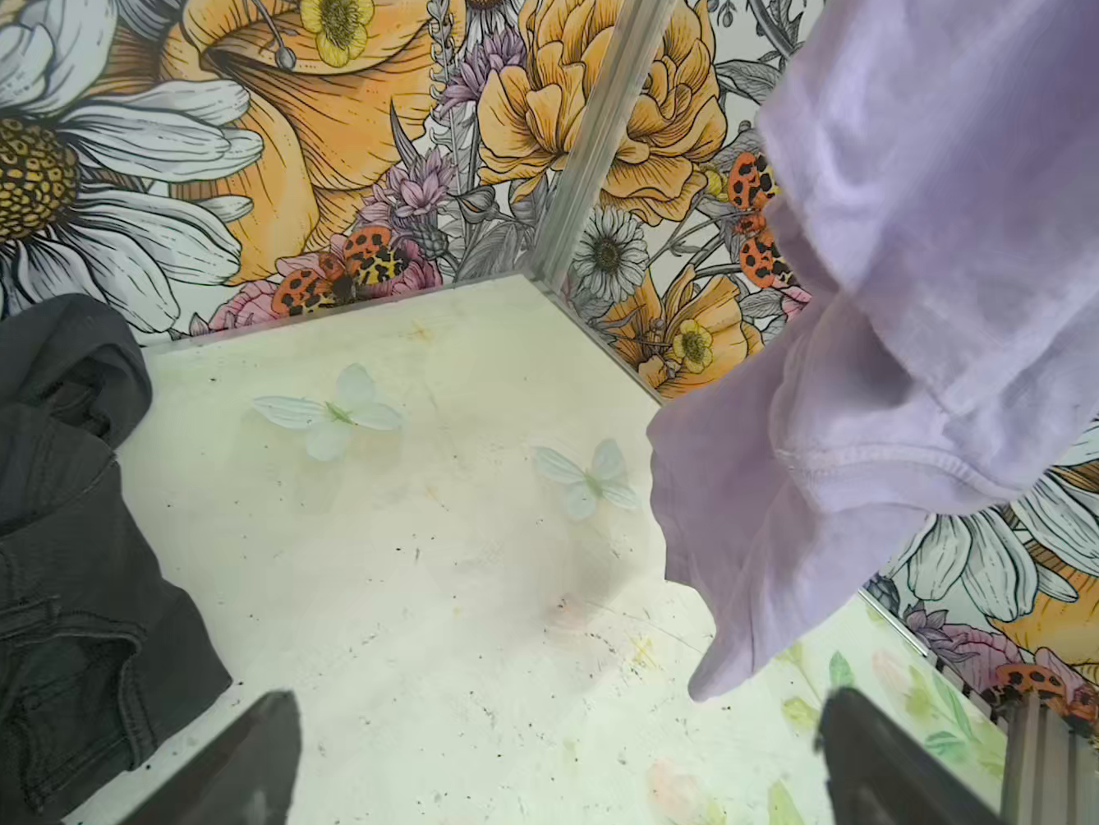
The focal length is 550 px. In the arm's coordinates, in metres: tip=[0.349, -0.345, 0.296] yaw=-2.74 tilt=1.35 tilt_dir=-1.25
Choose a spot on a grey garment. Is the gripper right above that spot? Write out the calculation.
Grey garment: pixel (32, 656)
Going straight down, the gripper lands: below the picture
Gap right in the picture ≈ -0.165 m
Gap up in the picture ≈ 0.081 m
Picture right, in the arm's axes = (cos(yaw), sin(yaw)) = (cos(-2.74), sin(-2.74)) = (-0.920, -0.391)
Picture up, in the arm's axes = (-sin(yaw), cos(yaw)) = (0.391, -0.920)
Move = gap right · picture right + gap up · picture up = -0.165 · (-0.920, -0.391) + 0.081 · (0.391, -0.920) = (0.183, -0.010) m
Goal = tip + move = (0.349, -0.345) + (0.183, -0.010) = (0.532, -0.355) m
Length of the move = √(0.183² + (-0.010)²) = 0.183 m
Lined up (within 0.02 m)? 0.183 ≥ 0.02, so no
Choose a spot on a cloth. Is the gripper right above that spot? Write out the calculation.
Cloth: pixel (973, 234)
Going straight down, the gripper lands: below the picture
Gap right in the picture ≈ 0.091 m
Gap up in the picture ≈ 0.102 m
Picture right, in the arm's axes = (cos(yaw), sin(yaw)) = (cos(-2.74), sin(-2.74)) = (-0.920, -0.391)
Picture up, in the arm's axes = (-sin(yaw), cos(yaw)) = (0.391, -0.920)
Move = gap right · picture right + gap up · picture up = 0.091 · (-0.920, -0.391) + 0.102 · (0.391, -0.920) = (-0.044, -0.129) m
Goal = tip + move = (0.349, -0.345) + (-0.044, -0.129) = (0.305, -0.474) m
Length of the move = √((-0.044)² + (-0.129)²) = 0.136 m
Lined up (within 0.02 m)? 0.136 ≥ 0.02, so no
